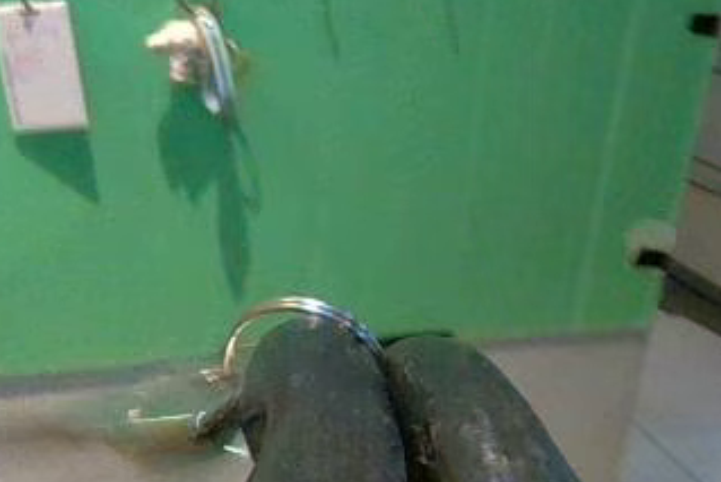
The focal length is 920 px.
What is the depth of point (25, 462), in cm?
67.0
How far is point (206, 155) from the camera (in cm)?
60.0
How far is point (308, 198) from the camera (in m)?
0.632
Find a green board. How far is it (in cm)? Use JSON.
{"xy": [446, 152], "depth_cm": 64.4}
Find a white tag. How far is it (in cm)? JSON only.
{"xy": [35, 46], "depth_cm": 54.2}
